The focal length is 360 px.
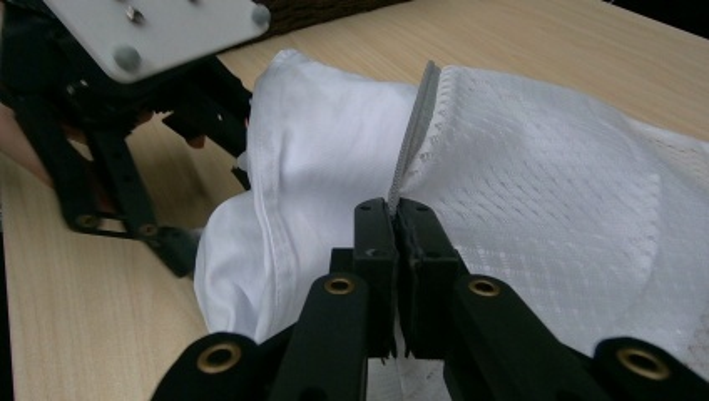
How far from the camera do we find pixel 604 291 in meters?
0.187

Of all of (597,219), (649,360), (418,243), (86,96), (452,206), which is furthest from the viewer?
(597,219)

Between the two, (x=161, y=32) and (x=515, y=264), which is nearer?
(x=161, y=32)

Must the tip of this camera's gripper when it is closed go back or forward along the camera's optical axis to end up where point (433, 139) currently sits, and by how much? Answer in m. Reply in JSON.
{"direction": "forward", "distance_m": 0.059}

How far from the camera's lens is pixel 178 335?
0.183 meters

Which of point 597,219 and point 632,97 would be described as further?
point 632,97

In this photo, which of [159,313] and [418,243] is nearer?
[418,243]

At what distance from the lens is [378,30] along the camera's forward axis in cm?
38.0

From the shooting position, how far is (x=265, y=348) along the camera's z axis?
0.206ft

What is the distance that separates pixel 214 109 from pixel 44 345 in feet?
0.478

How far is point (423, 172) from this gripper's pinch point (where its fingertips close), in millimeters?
62

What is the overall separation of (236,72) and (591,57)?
336 mm

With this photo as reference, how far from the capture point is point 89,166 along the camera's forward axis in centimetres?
15.0

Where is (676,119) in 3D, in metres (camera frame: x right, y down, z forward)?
(0.257, -0.064, 0.288)

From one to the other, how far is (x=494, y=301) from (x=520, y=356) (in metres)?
0.014

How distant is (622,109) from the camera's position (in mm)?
296

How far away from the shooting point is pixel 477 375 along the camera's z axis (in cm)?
6.4

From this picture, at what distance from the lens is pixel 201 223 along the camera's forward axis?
22.7 centimetres

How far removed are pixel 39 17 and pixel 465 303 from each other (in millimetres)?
172

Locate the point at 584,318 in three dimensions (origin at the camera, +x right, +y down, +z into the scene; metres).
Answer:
(0.116, 0.059, 0.182)

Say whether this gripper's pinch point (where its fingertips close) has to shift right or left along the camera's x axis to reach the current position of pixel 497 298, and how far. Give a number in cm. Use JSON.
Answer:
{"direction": "right", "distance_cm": 1.7}

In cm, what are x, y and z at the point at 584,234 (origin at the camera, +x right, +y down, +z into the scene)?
(12.4, 1.9, 19.5)

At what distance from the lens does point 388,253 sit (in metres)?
0.078

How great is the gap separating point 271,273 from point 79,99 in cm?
9.7

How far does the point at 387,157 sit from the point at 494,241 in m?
0.069

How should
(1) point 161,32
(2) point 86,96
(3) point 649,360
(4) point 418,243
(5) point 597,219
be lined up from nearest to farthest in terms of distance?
(3) point 649,360
(4) point 418,243
(1) point 161,32
(2) point 86,96
(5) point 597,219

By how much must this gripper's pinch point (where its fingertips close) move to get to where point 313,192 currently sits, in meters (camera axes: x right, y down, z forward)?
(-0.027, -0.010, 0.048)
